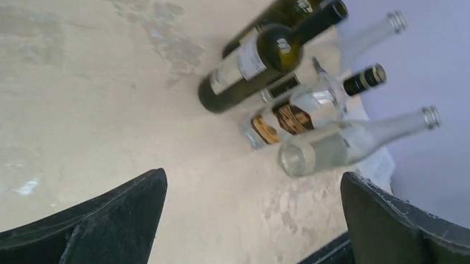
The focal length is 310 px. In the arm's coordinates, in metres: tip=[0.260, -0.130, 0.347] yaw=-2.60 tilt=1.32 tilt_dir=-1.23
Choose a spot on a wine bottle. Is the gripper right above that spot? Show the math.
Wine bottle: at (267, 57)
Going straight down, the gripper lands at: (97, 226)
Error right in the picture ≈ 0.125 m
Error up in the picture ≈ 0.210 m
Picture right, in the arm's axes = (cos(yaw), sin(yaw)) = (cos(-2.60), sin(-2.60)) = (-0.857, -0.516)
Picture up, in the arm's axes = (-sin(yaw), cos(yaw)) = (0.516, -0.857)
Move = error right × picture right + error up × picture up = 0.125 × (-0.857, -0.516) + 0.210 × (0.516, -0.857) = (0.001, -0.244) m
Goal = tip + move = (0.260, -0.130) + (0.001, -0.244) = (0.261, -0.374) m
Distance to move = √(0.001² + (-0.244)²) = 0.244 m
Lined up (within 0.02 m)? 0.244 ≥ 0.02, so no
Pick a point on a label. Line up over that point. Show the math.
Label: at (242, 66)
Going straight down, the gripper lands at: (97, 226)
Error right in the picture ≈ 0.117 m
Error up in the picture ≈ 0.217 m
Picture right, in the arm's axes = (cos(yaw), sin(yaw)) = (cos(-2.60), sin(-2.60)) = (-0.857, -0.516)
Picture up, in the arm's axes = (-sin(yaw), cos(yaw)) = (0.516, -0.857)
Move = error right × picture right + error up × picture up = 0.117 × (-0.857, -0.516) + 0.217 × (0.516, -0.857) = (0.012, -0.246) m
Goal = tip + move = (0.260, -0.130) + (0.012, -0.246) = (0.272, -0.376) m
Distance to move = √(0.012² + (-0.246)²) = 0.246 m
Lined up to begin with (within 0.02 m)? 0.246 ≥ 0.02, so no
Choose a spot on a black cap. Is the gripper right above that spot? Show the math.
Black cap: at (366, 80)
Going straight down, the gripper lands at: (97, 226)
Error right in the picture ≈ 0.232 m
Error up in the picture ≈ 0.179 m
Picture right, in the arm's axes = (cos(yaw), sin(yaw)) = (cos(-2.60), sin(-2.60)) = (-0.857, -0.516)
Picture up, in the arm's axes = (-sin(yaw), cos(yaw)) = (0.516, -0.857)
Move = error right × picture right + error up × picture up = 0.232 × (-0.857, -0.516) + 0.179 × (0.516, -0.857) = (-0.106, -0.273) m
Goal = tip + move = (0.260, -0.130) + (-0.106, -0.273) = (0.154, -0.403) m
Distance to move = √((-0.106)² + (-0.273)²) = 0.293 m
Lined up (within 0.02 m)? 0.293 ≥ 0.02, so no
